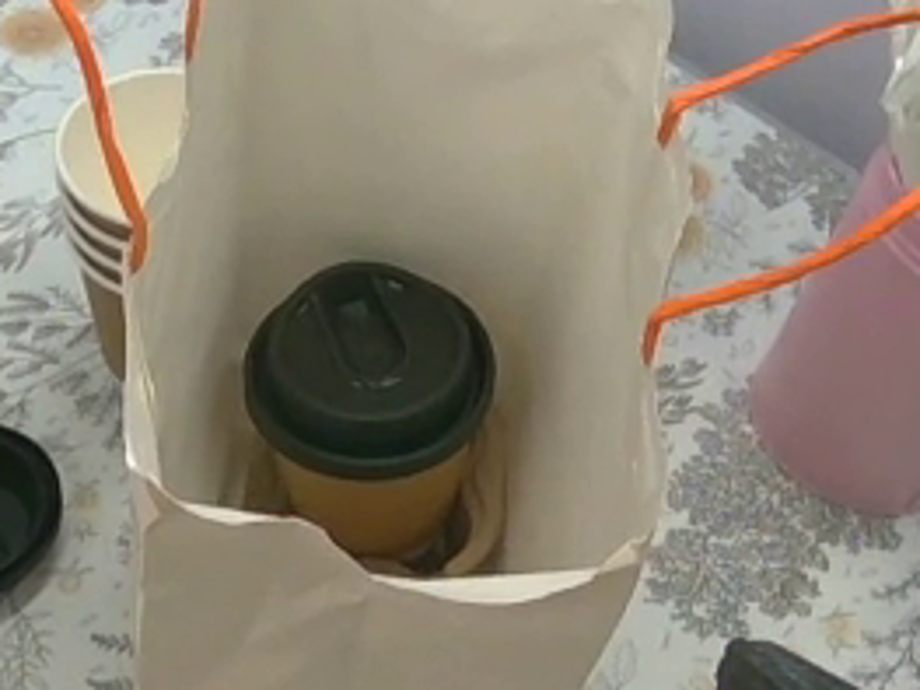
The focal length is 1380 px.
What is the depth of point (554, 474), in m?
0.441
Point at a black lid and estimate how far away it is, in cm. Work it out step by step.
Position in the image: (372, 366)
Endpoints: (246, 371), (491, 371)
Span in pixels = 491 - 246 = 245 px
Actual span ≈ 8.5 cm
Depth = focal length × actual span / span in pixels = 1380 × 8.5 / 245 = 47.9 cm
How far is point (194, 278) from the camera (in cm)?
43.1
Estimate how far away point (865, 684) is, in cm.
57.4
